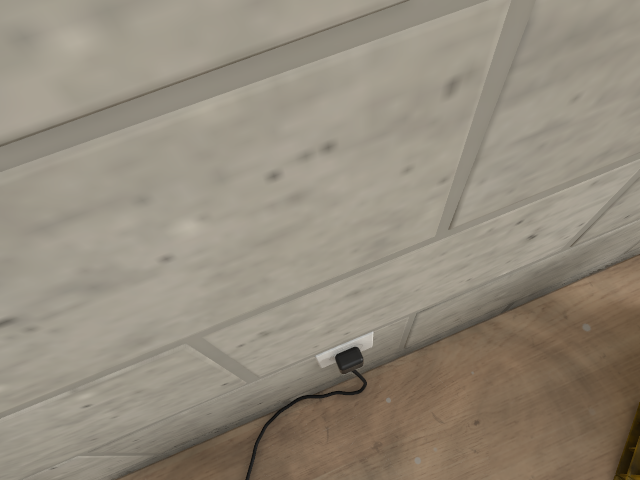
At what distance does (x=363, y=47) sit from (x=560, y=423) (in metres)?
0.764

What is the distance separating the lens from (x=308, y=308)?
0.388 metres

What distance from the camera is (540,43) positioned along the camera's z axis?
0.199 m

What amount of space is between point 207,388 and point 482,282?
0.366 m

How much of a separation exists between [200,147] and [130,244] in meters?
0.069

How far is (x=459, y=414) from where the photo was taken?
2.385 feet

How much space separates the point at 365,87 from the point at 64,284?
176mm

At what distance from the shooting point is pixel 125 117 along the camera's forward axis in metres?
0.150

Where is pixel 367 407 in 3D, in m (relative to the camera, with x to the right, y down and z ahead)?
(0.083, 0.292, 0.745)

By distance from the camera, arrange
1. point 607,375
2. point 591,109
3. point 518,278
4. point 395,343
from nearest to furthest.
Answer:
point 591,109
point 518,278
point 395,343
point 607,375

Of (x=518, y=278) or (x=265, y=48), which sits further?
(x=518, y=278)

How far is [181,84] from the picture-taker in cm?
14.7

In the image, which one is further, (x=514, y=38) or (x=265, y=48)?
(x=514, y=38)

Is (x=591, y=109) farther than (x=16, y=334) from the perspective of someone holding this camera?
Yes

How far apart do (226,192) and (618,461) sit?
2.602ft

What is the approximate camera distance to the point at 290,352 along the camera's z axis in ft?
1.616

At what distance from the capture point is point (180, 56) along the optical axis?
0.136m

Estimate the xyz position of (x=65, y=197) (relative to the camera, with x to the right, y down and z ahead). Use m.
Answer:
(-0.100, -0.017, 0.168)

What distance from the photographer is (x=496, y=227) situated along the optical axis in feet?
1.299

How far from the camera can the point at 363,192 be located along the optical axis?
252 mm

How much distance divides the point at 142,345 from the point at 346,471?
52.3 cm

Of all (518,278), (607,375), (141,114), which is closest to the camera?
(141,114)

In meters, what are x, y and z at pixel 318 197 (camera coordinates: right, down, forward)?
(-0.001, -0.024, 0.238)
